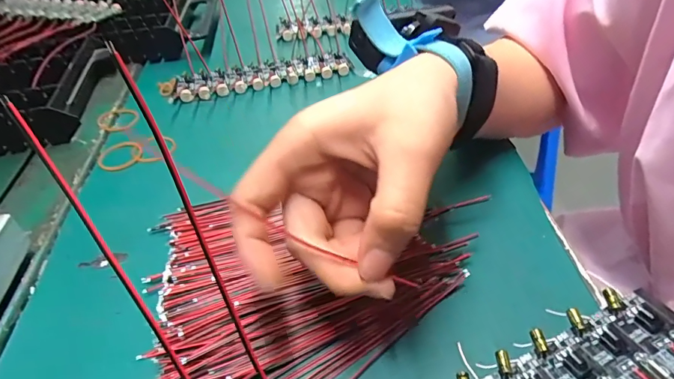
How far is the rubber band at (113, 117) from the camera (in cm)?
36.2
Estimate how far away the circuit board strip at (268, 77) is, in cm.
40.0
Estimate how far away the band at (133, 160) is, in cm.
32.6
